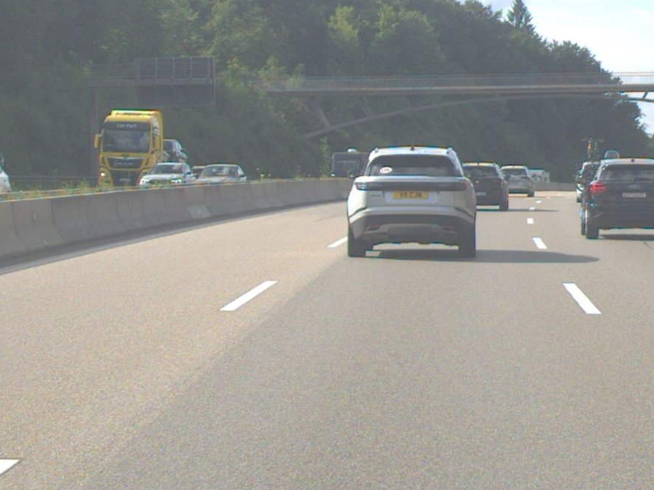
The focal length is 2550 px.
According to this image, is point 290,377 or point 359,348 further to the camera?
point 359,348

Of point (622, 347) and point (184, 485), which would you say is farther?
point (622, 347)

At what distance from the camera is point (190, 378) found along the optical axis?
56.5 feet

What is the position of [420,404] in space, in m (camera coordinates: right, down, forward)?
(0.57, 0.96, 15.52)

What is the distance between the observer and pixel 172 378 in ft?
56.7

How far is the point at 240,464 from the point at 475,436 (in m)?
1.72

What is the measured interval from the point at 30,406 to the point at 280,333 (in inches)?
244

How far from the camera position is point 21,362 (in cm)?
1848

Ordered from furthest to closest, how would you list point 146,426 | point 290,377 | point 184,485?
1. point 290,377
2. point 146,426
3. point 184,485

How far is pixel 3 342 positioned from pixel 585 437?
7.58 m

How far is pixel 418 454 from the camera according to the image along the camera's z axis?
515 inches

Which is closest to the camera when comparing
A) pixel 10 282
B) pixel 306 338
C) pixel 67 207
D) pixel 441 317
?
pixel 306 338

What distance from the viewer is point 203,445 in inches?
526

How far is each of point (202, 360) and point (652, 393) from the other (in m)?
3.89

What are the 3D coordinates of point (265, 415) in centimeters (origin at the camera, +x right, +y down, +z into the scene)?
(-35, 98, 1478)

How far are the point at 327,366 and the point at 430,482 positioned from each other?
6241 mm

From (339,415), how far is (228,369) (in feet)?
10.3

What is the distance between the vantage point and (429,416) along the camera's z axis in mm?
14747

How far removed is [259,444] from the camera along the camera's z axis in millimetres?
13476

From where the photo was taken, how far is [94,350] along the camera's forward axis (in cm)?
1950

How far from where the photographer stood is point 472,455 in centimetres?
1288

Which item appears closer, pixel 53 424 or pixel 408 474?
pixel 408 474

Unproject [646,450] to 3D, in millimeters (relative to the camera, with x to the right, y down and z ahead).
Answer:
(1645, 1052, 13087)
